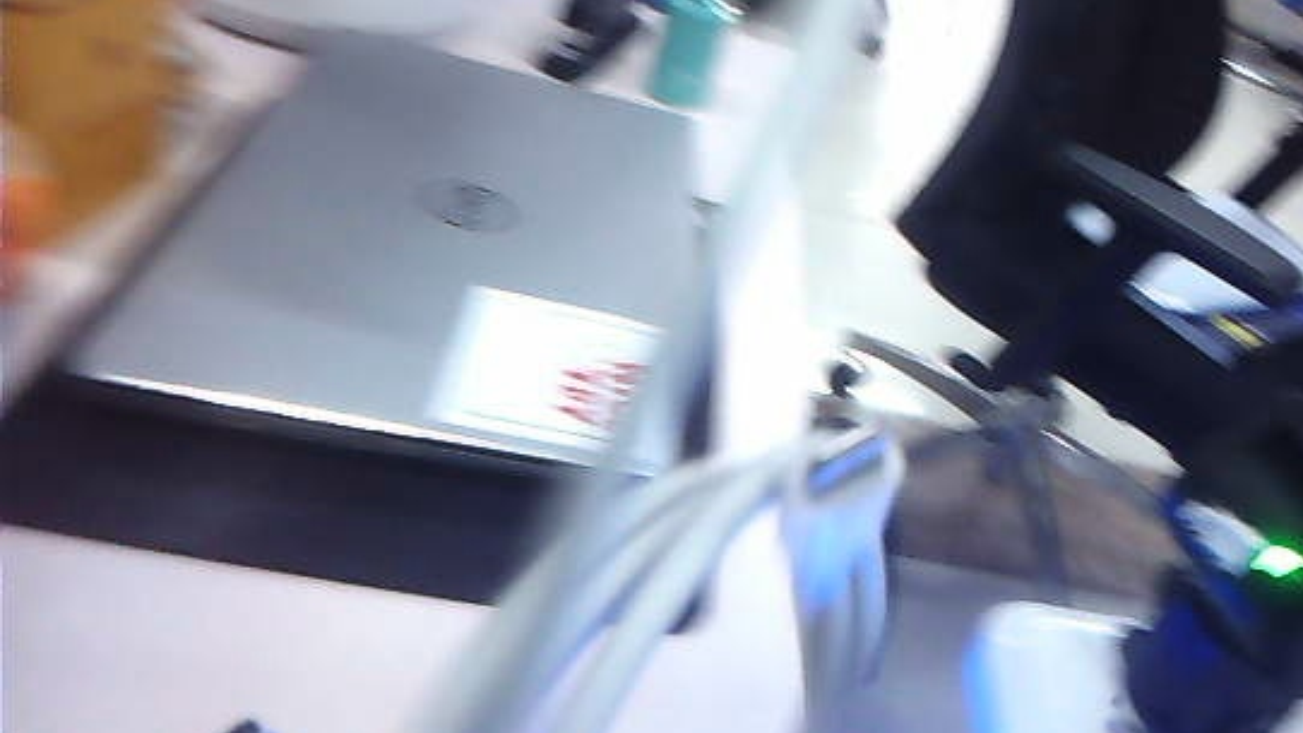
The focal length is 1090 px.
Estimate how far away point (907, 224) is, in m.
1.329
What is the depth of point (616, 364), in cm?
48.8
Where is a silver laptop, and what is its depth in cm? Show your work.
Location: (436, 222)
Edges: (200, 198), (663, 320)
Span in the image = √((663 - 200)² + (320 - 198)²) = 479 px
True span ≈ 21.3 cm
Depth = focal length × true span / span in the image = 1090 × 21.3 / 479 = 48.5 cm
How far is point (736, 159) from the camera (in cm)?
70.8
